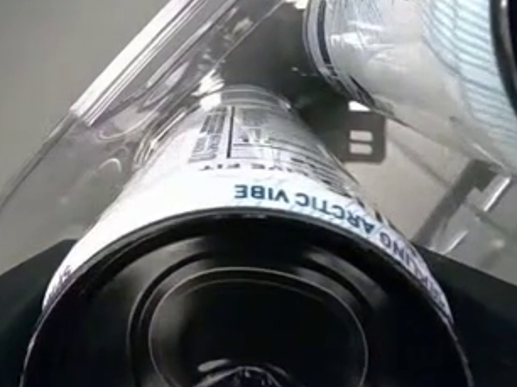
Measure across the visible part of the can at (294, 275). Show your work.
Real size: about 4.8 cm
Endpoints: (54, 277), (430, 275)
Apparent size = sqrt((430 - 54)^2 + (277 - 275)^2) = 376 px
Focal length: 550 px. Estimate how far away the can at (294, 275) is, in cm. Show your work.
Distance from the camera = focal length * real size / apparent size = 550 * 4.8 / 376 = 7.0 cm
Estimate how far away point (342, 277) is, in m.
0.066
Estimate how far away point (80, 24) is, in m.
0.220
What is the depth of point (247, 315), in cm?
6.8
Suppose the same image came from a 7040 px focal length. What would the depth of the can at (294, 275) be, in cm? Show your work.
Distance from the camera = focal length * real size / apparent size = 7040 * 4.8 / 376 = 89.9 cm
